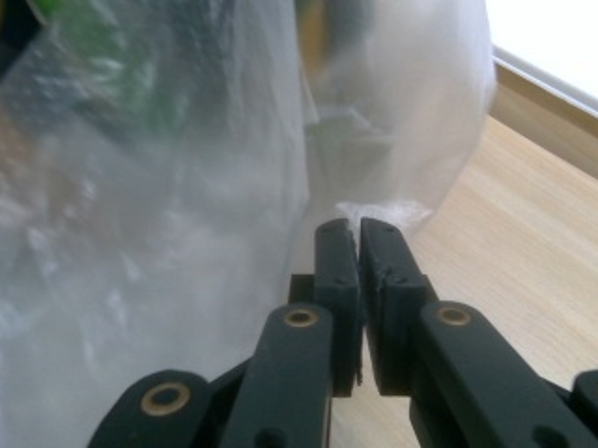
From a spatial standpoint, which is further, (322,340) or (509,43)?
(509,43)

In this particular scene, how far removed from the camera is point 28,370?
0.169 m

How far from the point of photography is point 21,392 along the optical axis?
166 mm

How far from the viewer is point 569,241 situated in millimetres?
159

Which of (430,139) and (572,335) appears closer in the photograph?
(572,335)

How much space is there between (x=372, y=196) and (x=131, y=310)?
0.114 metres

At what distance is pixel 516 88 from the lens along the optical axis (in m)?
0.172

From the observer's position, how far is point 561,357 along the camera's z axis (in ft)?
0.472

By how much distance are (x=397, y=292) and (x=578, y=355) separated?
0.375 feet

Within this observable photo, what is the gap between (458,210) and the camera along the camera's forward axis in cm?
17.1

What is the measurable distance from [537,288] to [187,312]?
0.466 feet

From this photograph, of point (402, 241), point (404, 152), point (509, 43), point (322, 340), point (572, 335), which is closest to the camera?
point (322, 340)

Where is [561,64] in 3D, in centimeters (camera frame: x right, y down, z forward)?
(12.9, -7.9, 19.3)

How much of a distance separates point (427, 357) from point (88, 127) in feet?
0.662

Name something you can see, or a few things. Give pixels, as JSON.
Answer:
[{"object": "film", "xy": [109, 232]}]

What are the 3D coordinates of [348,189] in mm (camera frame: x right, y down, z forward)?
(22, -15, 174)

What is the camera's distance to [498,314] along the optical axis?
0.500 feet

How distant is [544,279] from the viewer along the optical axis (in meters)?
0.155
